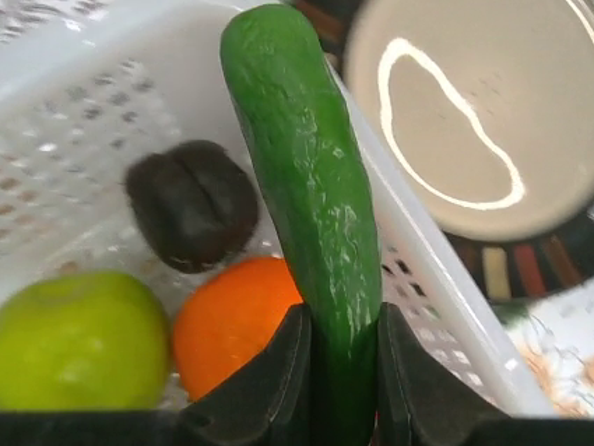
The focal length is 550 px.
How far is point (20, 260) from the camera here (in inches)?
10.74

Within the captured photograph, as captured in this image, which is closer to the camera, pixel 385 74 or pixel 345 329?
pixel 345 329

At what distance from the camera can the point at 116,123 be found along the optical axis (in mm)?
224

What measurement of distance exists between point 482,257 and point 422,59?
0.11 m

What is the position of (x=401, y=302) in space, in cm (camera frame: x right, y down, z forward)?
(4.2, 3.2, 21.7)

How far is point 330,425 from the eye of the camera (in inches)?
4.76

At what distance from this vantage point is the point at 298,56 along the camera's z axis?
0.425 feet

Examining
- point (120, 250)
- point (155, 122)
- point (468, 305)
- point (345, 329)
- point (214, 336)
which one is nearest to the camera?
point (345, 329)

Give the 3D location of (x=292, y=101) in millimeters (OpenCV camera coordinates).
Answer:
(-1, -27, 126)

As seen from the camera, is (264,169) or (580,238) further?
(580,238)

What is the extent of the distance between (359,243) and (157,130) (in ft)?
0.47

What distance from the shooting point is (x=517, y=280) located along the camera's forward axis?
0.27 meters

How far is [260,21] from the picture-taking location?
0.13m

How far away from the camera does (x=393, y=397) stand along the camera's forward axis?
8.2cm

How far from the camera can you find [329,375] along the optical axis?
123mm

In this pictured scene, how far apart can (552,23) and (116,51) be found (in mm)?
230

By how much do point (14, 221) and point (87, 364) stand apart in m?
0.08

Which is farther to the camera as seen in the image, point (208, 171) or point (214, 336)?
point (208, 171)

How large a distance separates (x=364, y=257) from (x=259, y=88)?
0.04 m

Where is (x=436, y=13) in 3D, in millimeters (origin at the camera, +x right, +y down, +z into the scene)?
(73, -110, 286)

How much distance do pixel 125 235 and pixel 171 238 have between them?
58 mm

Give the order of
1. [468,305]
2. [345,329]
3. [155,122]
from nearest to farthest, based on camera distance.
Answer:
[345,329], [468,305], [155,122]

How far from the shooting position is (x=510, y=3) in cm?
28.9
